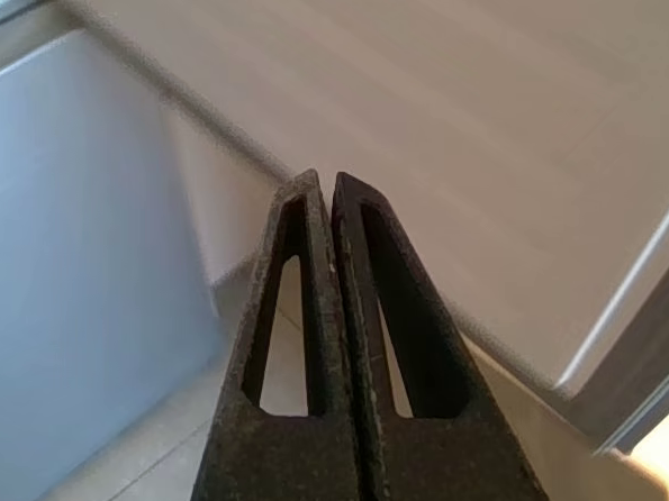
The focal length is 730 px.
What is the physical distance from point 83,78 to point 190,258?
0.379 meters

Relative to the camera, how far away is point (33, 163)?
2.324 feet

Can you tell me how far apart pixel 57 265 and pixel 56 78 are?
24.8 cm

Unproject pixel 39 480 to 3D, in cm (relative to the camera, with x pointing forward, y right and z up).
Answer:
(109.9, -44.8, -34.9)

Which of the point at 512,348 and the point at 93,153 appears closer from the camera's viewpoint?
the point at 512,348

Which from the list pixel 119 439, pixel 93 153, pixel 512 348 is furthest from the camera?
pixel 119 439

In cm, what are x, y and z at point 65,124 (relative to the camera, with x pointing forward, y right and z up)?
(70.8, -26.8, 12.8)

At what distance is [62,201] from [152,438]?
593 mm

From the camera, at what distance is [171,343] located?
1.121m

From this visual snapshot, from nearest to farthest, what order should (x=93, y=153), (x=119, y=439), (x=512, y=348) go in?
(x=512, y=348)
(x=93, y=153)
(x=119, y=439)

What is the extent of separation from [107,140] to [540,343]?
0.529 metres

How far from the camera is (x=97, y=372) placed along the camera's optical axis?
1.022 m

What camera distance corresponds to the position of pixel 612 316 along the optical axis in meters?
0.356

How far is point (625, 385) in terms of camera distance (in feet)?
1.240

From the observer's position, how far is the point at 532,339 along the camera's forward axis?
415 millimetres

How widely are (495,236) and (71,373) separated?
762 mm

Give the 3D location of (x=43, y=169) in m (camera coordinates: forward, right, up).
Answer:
(0.721, -0.295, 0.084)

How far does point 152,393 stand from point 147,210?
1.323ft

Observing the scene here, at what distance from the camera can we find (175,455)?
48.04 inches

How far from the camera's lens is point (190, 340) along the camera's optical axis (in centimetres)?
115.9

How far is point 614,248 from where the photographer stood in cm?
32.6

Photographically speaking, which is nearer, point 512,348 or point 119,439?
point 512,348
